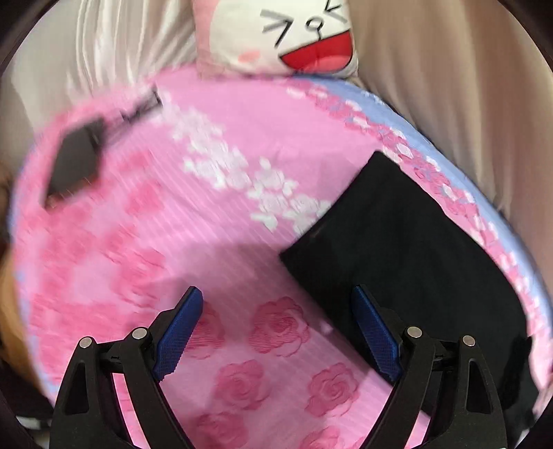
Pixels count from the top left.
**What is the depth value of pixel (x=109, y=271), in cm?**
11.2 cm

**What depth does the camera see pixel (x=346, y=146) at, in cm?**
25.0 cm

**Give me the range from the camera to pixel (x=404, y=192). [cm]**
16.5 cm

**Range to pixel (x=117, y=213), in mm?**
136 mm

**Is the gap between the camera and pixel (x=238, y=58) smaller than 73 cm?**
Yes

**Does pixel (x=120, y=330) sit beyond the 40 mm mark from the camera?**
Yes

